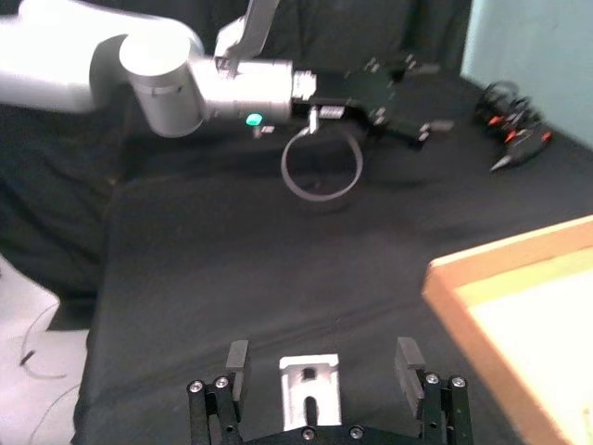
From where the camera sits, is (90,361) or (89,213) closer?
(90,361)

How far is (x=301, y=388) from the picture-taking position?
0.242 m

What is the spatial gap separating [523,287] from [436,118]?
31.3 cm

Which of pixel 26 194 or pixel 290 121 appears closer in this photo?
pixel 290 121

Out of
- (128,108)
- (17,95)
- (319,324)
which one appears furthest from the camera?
(128,108)

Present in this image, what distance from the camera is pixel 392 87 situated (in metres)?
0.345

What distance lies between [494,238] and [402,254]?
9.6 cm

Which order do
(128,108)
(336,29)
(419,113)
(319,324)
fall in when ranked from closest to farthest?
(319,324)
(419,113)
(128,108)
(336,29)

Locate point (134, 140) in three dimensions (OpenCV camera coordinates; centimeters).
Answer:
(-22.8, -11.8, 51.5)

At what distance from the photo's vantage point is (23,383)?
1.033 m

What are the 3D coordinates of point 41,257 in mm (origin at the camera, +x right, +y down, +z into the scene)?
(-787, 105, 1118)

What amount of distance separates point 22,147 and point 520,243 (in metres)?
1.031

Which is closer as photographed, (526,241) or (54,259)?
(526,241)

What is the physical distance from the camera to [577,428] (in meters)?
0.229

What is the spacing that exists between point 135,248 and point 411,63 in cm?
33.3

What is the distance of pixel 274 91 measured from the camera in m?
0.328

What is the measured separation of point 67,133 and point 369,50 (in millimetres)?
733

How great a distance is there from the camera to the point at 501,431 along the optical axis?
0.752 ft

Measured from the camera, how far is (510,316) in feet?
0.951

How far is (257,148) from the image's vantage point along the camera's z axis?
19.27 inches

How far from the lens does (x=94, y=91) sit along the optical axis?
0.322 meters

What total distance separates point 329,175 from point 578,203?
0.271 meters

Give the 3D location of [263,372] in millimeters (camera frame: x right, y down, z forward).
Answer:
(-23, 108, 264)
